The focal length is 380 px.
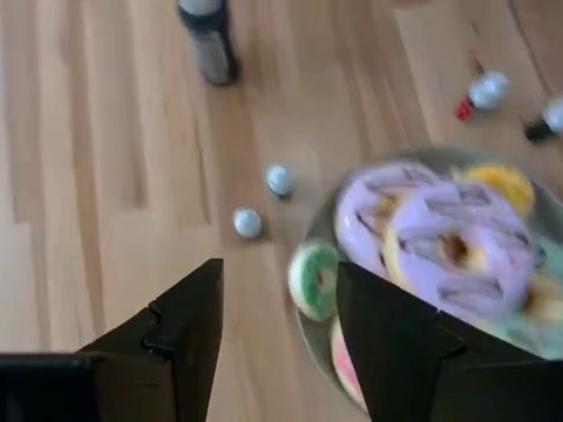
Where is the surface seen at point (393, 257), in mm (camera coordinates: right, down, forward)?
(63, 26, 221)

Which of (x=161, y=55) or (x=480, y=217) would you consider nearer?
(x=480, y=217)

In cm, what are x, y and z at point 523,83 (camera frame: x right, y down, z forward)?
(18.6, -9.8, 30.6)

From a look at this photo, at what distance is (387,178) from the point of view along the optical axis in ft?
0.85

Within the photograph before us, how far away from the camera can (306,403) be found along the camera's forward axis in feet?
0.85

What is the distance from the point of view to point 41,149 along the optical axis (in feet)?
0.98

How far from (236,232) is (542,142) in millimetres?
239

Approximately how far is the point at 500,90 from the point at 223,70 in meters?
0.19

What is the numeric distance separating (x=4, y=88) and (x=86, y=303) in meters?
0.20

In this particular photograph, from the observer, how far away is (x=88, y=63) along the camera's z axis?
0.32 metres

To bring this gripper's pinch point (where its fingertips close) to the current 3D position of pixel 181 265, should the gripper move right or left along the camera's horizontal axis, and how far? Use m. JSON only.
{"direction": "left", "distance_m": 0.078}

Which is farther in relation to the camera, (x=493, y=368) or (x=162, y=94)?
(x=162, y=94)

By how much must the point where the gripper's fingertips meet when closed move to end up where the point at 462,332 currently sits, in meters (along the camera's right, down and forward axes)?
(0.030, 0.002, -0.040)

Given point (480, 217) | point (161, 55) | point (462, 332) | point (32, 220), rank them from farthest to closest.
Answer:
1. point (161, 55)
2. point (32, 220)
3. point (480, 217)
4. point (462, 332)

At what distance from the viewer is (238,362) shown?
0.27 meters

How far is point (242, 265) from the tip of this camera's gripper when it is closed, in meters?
0.17

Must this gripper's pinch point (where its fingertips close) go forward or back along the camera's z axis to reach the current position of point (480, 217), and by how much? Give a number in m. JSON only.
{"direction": "forward", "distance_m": 0.113}

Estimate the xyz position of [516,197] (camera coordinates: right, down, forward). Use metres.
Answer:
(0.151, -0.009, 0.255)

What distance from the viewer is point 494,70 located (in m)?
0.31

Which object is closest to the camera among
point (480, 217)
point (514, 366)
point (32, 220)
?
point (514, 366)

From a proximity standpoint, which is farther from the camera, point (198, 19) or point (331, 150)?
point (331, 150)

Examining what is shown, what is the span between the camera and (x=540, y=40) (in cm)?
31.3

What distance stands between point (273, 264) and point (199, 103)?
0.471ft

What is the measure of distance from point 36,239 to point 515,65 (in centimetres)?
40.1

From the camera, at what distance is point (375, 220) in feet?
0.83

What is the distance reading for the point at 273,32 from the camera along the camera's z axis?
319 millimetres

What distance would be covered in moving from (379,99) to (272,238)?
0.455 feet
